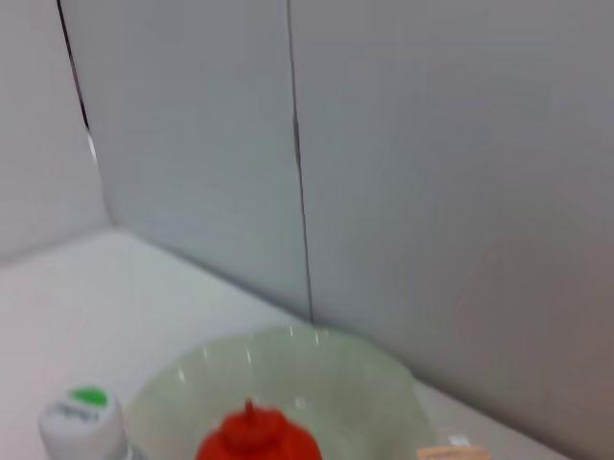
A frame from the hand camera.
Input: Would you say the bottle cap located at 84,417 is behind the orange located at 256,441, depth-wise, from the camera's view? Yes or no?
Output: no
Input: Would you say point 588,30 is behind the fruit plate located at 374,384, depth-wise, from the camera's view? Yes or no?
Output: no
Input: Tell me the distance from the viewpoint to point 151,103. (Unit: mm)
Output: 679 mm or so.
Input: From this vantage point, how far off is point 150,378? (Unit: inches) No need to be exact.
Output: That's 22 in.
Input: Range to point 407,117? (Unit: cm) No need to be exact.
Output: Maybe 44 cm.
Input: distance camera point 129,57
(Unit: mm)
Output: 675 mm or so.
